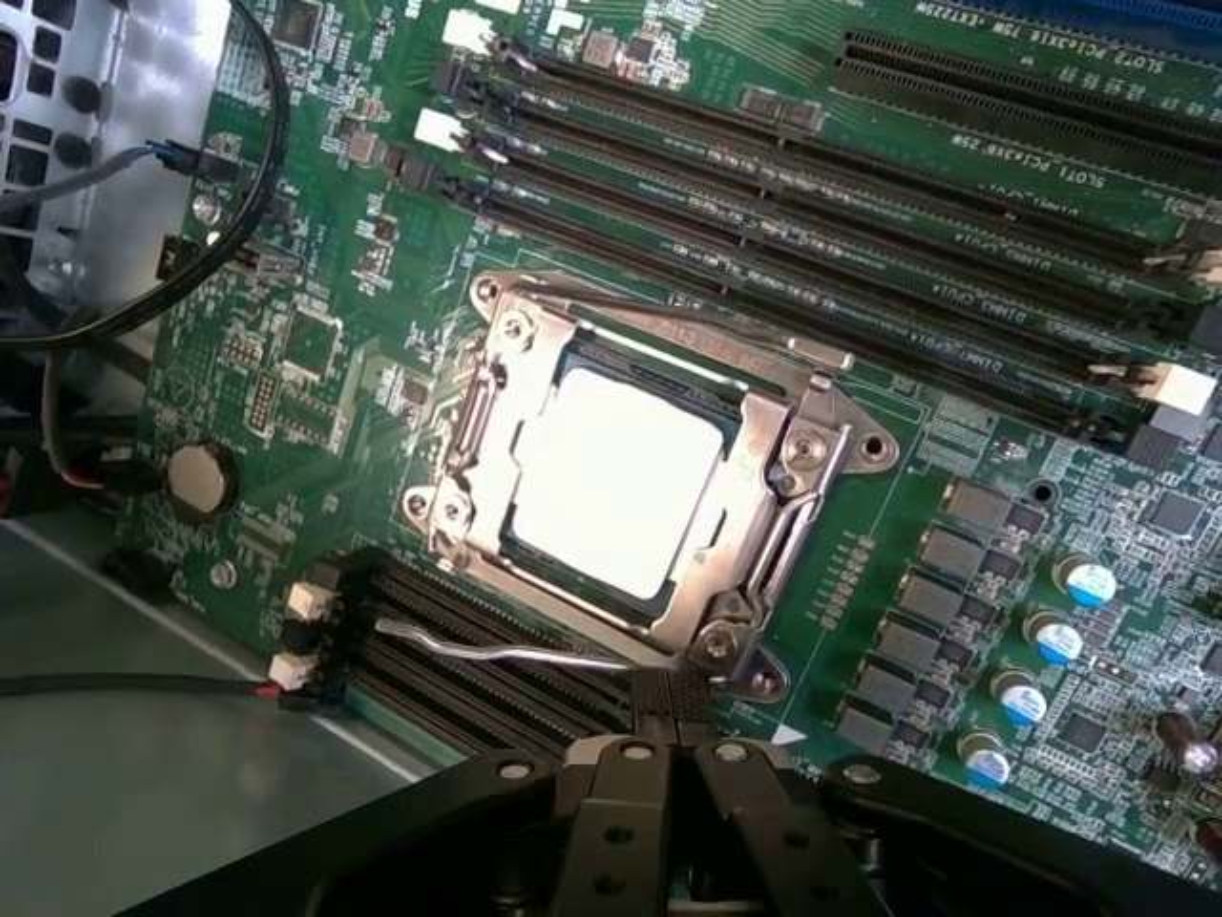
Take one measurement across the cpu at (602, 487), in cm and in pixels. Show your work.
Physical span ≈ 4.3 cm
Endpoints: (567, 564), (648, 391)
Span in pixels = √((648 - 567)² + (564 - 391)²) = 191 px
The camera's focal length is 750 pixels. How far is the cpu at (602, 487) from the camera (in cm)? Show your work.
Distance = focal length × physical span / span in pixels = 750 × 4.3 / 191 = 16.9 cm
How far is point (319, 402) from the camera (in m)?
0.196
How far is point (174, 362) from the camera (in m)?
0.211
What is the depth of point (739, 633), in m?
0.161
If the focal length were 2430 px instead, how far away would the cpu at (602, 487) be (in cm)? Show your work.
Distance = focal length × physical span / span in pixels = 2430 × 4.3 / 191 = 54.7 cm
